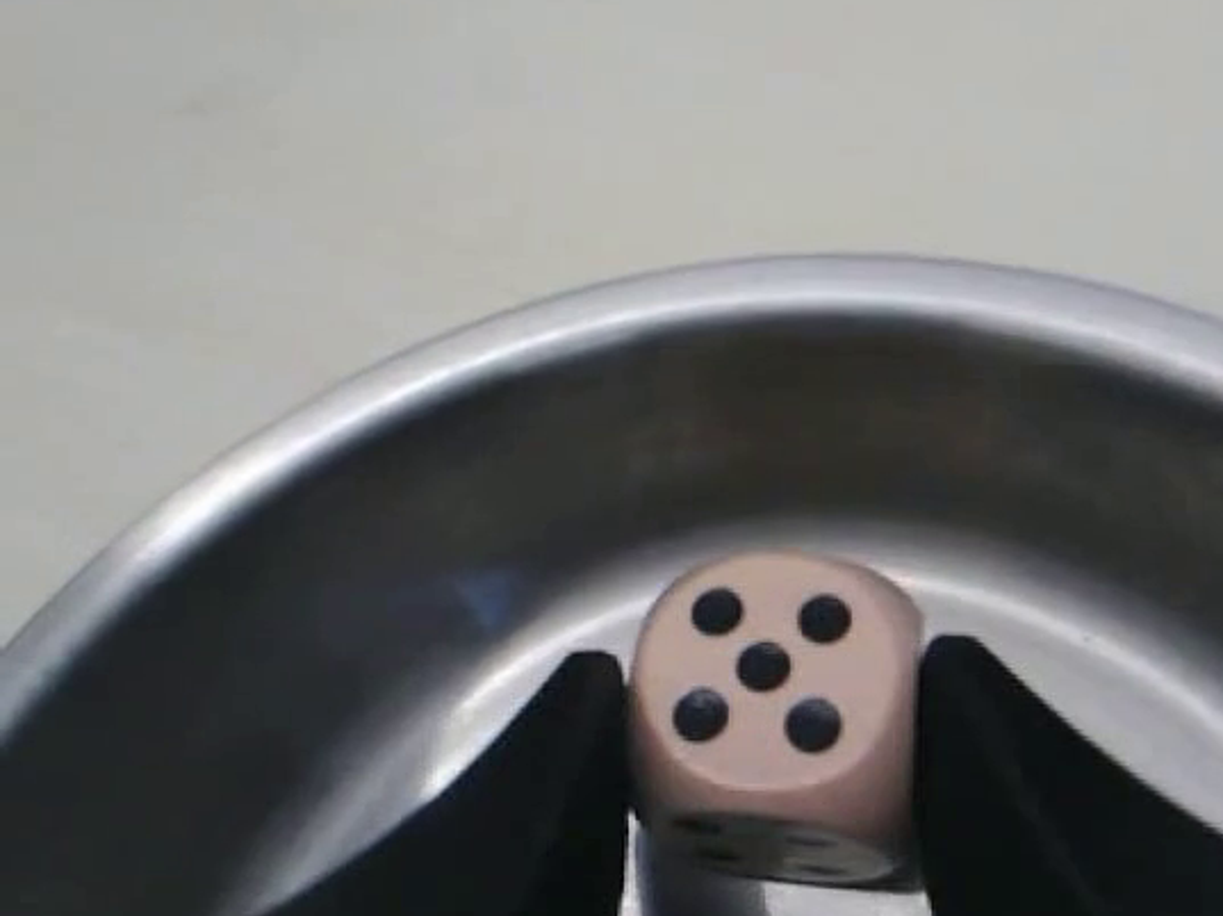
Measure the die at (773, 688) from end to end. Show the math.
True size ≈ 3.7 cm
Endpoints: (764, 877), (780, 551)
Size in pixels = √((780 − 764)² + (877 − 551)²) = 326 px
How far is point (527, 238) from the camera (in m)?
0.201
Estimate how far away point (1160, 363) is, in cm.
11.7
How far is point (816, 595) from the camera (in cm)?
11.4
